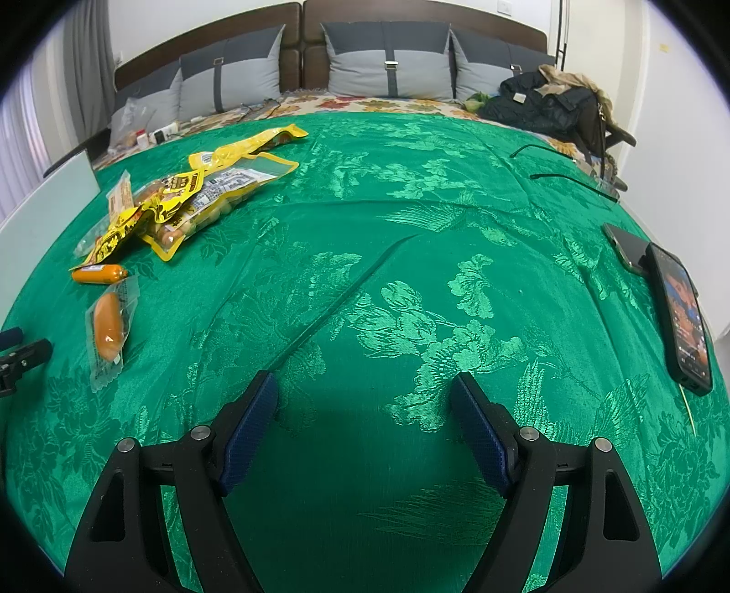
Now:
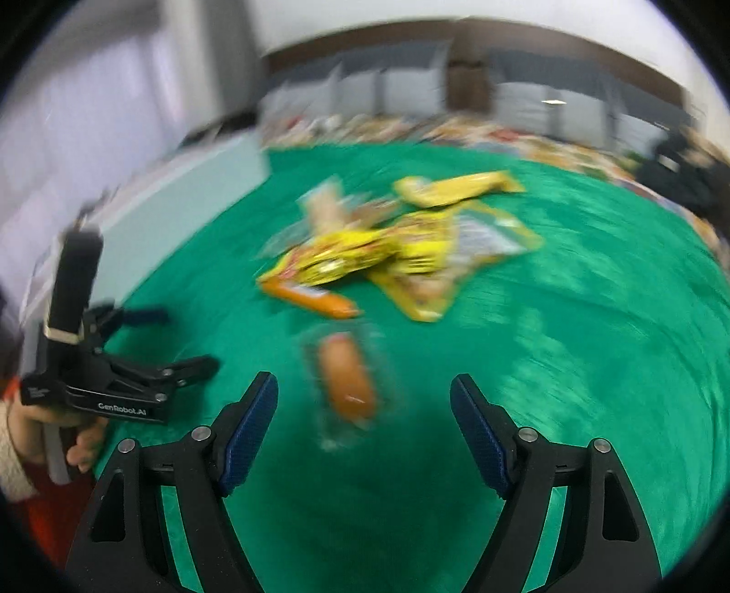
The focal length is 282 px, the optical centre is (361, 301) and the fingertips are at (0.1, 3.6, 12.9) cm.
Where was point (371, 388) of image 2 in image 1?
[117, 325]
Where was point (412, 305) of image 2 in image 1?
[161, 250]
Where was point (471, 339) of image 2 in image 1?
[209, 265]
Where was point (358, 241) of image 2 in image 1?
[130, 214]
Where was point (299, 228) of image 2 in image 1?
[103, 222]
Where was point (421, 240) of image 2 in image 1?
[174, 196]
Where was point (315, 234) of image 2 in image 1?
[111, 221]
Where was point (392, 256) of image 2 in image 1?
[150, 216]
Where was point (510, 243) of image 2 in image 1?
[268, 173]
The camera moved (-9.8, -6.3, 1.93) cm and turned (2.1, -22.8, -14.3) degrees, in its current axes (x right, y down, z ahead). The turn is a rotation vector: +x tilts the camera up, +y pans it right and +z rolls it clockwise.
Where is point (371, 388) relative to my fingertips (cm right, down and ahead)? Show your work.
Same point in image 1: (117, 325)
Lens distortion: too large to triangulate
Depth by eye ≈ 15.9 cm
Right of the camera ≈ 0.6 cm
Down from the camera ≈ 5.1 cm
From the fingertips = (right, down, depth) − fingertips = (0.6, 5.1, 15.9) − (0.1, 3.6, 12.9) = (0.5, 1.5, 3.0) cm
Between the fingers? no
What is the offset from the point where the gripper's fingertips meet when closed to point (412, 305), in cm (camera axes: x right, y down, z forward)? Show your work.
Same point in image 1: (161, 250)
Lens distortion: too large to triangulate
Depth by eye ≈ 20.5 cm
Right of the camera = (x − centre x) × depth / focal length = (412 − 361) × 20.5 / 282 = 3.7 cm
Down from the camera = (y − centre y) × depth / focal length = (305 − 301) × 20.5 / 282 = 0.3 cm
From the fingertips = (right, down, depth) − fingertips = (3.7, 0.3, 20.5) − (0.1, 3.6, 12.9) = (3.6, -3.3, 7.6) cm
Between the fingers? no
